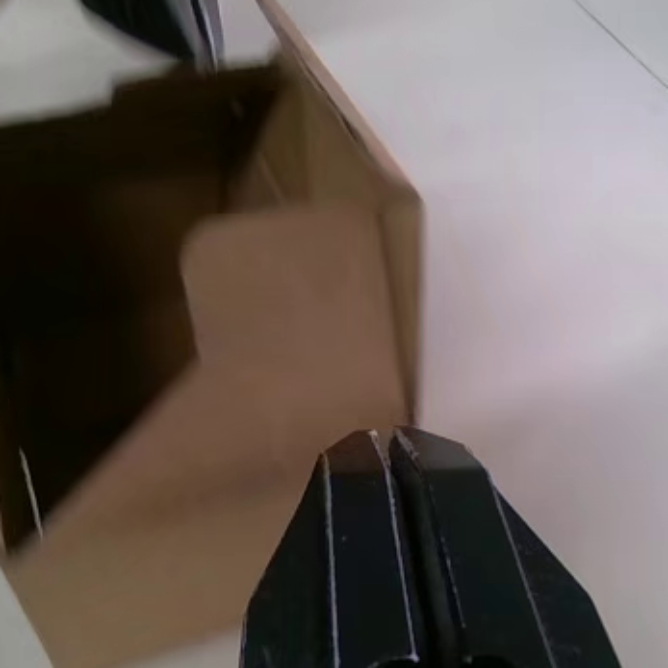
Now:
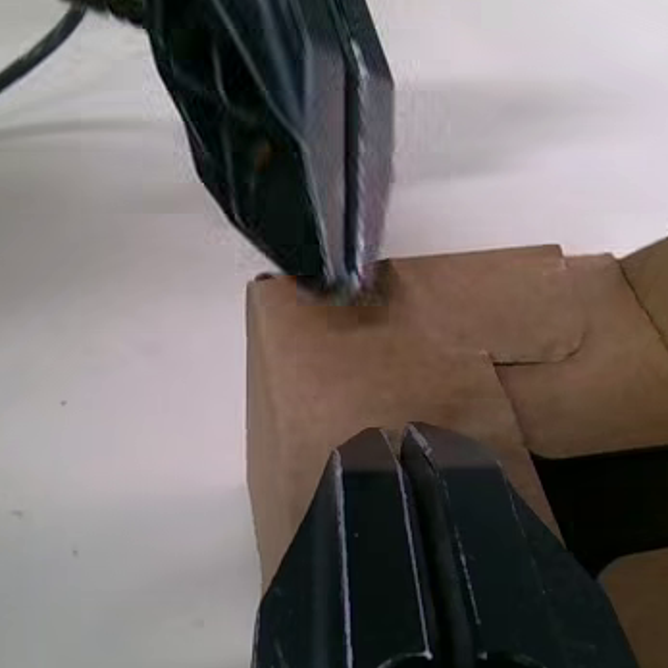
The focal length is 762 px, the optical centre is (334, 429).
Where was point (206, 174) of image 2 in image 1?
moved
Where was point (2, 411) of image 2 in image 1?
out of view
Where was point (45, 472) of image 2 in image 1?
out of view
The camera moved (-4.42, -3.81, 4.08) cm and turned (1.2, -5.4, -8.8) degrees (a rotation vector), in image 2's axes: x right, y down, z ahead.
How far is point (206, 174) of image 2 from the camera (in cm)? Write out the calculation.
In image 1: it moved, so can't triangulate
Depth by eye: about 11.2 cm
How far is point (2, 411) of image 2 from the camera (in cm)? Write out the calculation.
In image 1: out of view, so can't triangulate
Depth by eye: about 18.0 cm
